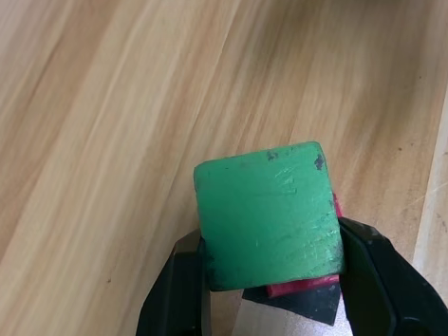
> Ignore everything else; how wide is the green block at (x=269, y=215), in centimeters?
Maybe 4.2 centimeters.
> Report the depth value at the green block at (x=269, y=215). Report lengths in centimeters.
Somewhere near 11.6 centimeters.
